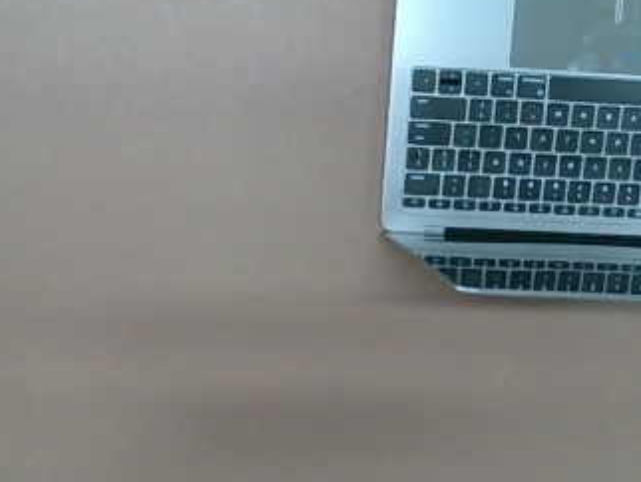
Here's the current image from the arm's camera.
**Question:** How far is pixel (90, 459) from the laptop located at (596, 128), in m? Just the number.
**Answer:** 0.453

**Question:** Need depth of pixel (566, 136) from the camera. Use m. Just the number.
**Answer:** 0.577

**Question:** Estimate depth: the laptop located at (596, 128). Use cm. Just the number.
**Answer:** 57.9

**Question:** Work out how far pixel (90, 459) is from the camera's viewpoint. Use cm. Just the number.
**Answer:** 58.4

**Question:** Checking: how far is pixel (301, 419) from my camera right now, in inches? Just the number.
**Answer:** 23.5

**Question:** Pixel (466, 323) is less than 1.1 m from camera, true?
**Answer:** Yes.

